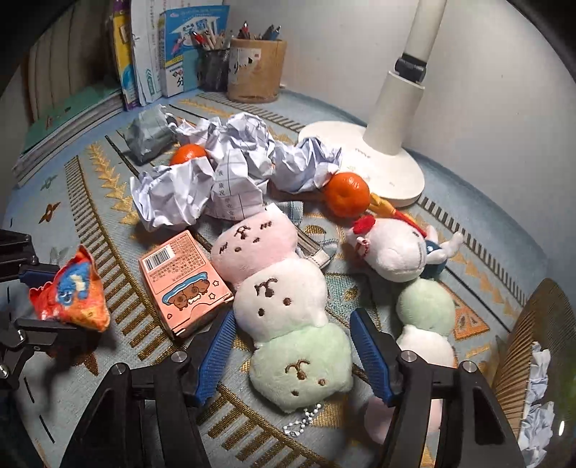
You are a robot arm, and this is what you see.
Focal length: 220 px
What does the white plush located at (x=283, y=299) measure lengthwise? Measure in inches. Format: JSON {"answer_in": 2}
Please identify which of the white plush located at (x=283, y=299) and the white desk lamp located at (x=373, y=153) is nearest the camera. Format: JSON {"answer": "white plush"}
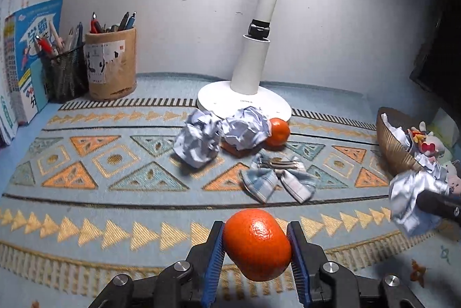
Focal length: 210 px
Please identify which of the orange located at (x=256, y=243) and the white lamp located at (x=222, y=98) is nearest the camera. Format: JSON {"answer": "orange"}
